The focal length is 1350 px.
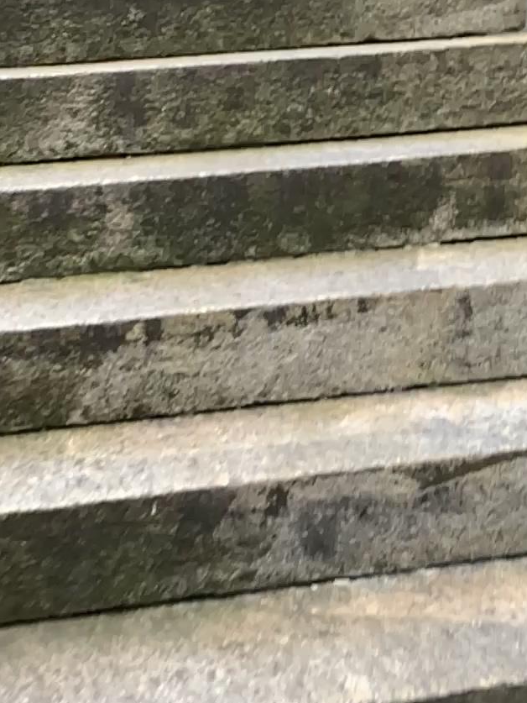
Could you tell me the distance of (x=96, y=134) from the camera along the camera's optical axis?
2.55m

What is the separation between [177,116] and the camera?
2.65 meters

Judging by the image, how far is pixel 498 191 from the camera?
2.54 m

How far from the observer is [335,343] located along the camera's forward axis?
2.14 m

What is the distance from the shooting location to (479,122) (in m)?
2.87

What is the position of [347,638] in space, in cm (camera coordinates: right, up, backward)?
(11, -36, -172)

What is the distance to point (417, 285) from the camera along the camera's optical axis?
216 centimetres

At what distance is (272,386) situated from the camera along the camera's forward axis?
6.89 feet

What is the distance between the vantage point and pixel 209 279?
7.08ft

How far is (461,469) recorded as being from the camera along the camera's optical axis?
1.90 meters

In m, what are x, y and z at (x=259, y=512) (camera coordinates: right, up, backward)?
(-0.01, -0.22, -1.82)
